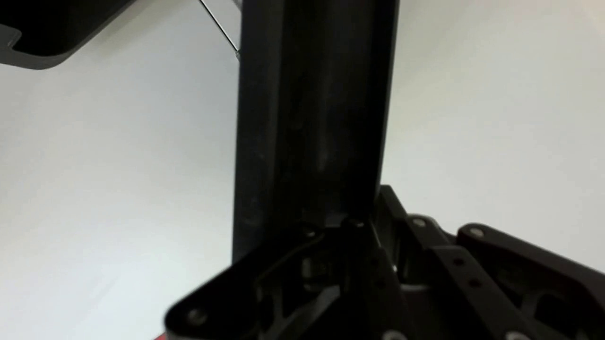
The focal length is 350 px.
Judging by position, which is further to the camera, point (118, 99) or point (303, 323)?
point (118, 99)

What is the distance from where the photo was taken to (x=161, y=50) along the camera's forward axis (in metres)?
0.659

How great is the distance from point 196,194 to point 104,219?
7.50 inches

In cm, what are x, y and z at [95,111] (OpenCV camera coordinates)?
(-40.5, -11.7, 66.9)

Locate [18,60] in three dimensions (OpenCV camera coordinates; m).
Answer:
(-0.409, -0.159, 0.496)

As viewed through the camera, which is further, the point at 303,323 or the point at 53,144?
the point at 53,144

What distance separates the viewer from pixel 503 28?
633mm

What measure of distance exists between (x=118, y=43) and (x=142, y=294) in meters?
0.492

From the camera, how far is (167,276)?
69.4cm

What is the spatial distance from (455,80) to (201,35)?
48.6 cm

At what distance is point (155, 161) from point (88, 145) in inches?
5.20

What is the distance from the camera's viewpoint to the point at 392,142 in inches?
25.97

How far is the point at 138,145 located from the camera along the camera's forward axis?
67.6 centimetres

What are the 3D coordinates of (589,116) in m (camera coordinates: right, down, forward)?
(0.527, -0.103, 0.644)

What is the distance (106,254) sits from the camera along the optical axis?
694 millimetres

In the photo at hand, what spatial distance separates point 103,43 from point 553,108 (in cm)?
84.8

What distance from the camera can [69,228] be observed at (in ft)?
2.264

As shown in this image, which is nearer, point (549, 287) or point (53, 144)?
point (549, 287)

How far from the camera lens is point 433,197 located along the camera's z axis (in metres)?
0.667

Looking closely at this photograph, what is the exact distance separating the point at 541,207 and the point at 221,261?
622mm

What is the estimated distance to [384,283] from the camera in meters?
0.089
